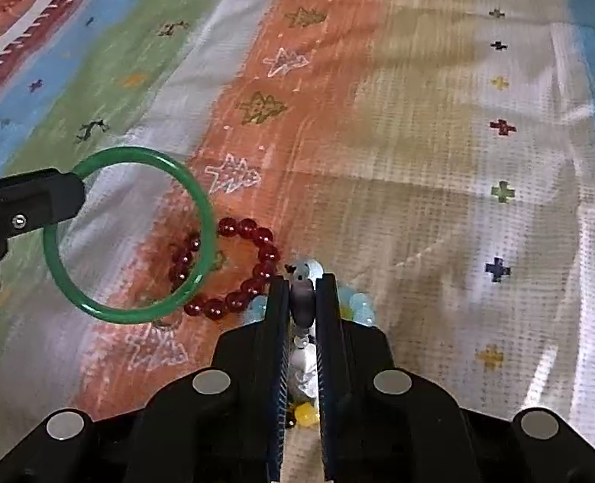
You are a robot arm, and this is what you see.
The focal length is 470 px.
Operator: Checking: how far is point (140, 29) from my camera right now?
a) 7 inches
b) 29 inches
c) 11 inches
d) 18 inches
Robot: d
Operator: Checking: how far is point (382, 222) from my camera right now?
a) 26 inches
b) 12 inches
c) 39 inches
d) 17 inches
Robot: b
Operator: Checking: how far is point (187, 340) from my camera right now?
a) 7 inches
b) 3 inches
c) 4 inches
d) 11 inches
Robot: d
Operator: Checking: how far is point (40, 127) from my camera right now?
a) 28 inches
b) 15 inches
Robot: b
